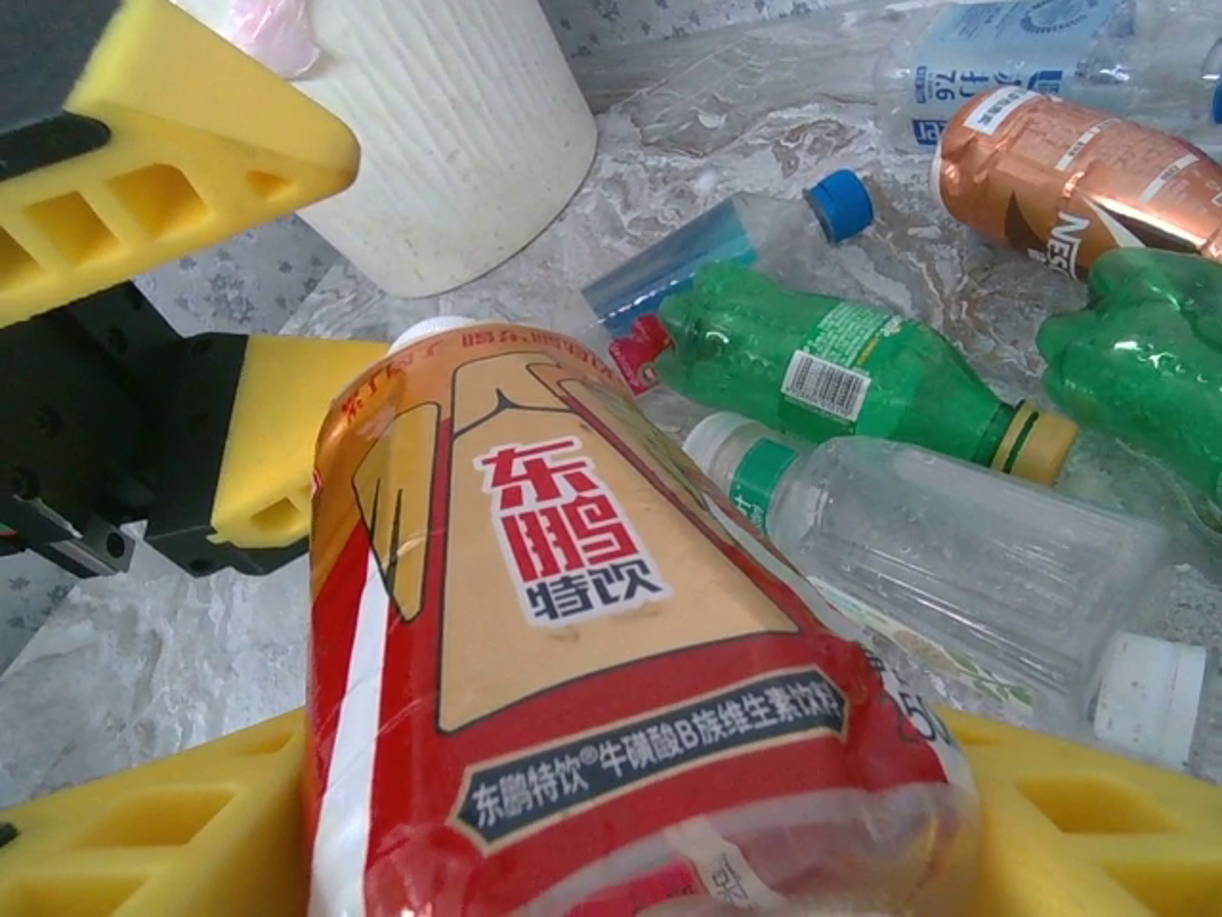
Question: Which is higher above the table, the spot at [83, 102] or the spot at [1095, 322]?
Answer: spot at [83, 102]

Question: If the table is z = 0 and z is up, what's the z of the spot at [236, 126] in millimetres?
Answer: 243

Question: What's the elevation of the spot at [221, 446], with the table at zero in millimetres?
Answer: 190

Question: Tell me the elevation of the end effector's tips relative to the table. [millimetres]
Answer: 183

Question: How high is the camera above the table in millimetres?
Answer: 268

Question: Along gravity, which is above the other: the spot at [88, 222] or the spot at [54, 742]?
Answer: spot at [88, 222]

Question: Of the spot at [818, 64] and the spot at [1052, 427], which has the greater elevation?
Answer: spot at [1052, 427]

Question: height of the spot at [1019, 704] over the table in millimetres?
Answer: 40

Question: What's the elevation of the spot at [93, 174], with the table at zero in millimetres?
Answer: 250

